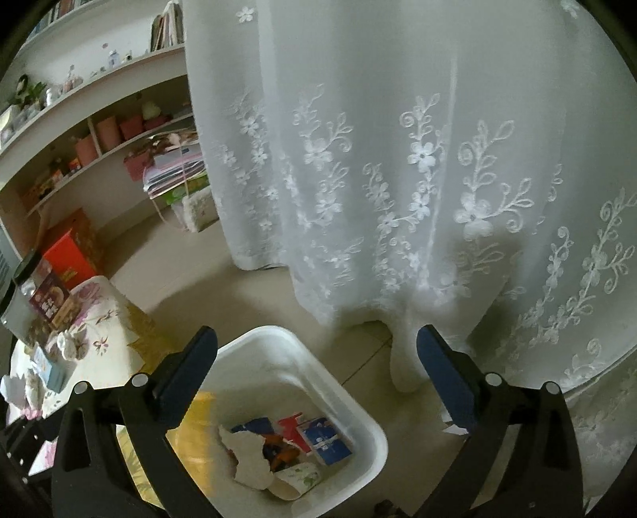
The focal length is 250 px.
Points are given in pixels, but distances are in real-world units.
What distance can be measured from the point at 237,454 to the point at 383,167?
0.51 metres

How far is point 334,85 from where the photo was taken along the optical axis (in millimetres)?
218

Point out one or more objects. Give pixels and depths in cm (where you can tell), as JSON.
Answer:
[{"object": "red scrap", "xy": [293, 426], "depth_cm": 38.7}, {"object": "paper cup", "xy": [297, 478]}, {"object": "torn white paper", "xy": [247, 458], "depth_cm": 30.4}, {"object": "blue-and-white carton", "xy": [327, 440], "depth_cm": 35.4}, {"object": "bin", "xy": [370, 434], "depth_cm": 20.0}]

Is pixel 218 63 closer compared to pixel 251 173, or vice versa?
pixel 218 63

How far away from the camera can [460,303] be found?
21.8cm

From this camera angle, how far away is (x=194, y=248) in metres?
0.86

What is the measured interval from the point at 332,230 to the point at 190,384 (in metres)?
0.30

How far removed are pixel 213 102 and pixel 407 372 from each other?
0.63 m

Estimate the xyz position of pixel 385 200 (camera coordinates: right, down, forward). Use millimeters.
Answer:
(95, -85, 334)

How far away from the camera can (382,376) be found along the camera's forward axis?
19.08 inches

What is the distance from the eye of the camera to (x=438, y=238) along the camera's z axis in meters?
0.23

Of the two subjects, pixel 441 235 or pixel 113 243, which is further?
pixel 113 243

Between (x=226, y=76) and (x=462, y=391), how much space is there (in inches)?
21.55

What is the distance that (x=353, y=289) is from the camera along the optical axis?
1.459 ft

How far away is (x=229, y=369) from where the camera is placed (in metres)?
0.29

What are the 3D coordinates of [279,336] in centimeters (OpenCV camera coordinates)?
(-4.9, 9.5, 29.6)

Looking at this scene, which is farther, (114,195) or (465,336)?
(114,195)

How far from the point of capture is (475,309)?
8.28 inches
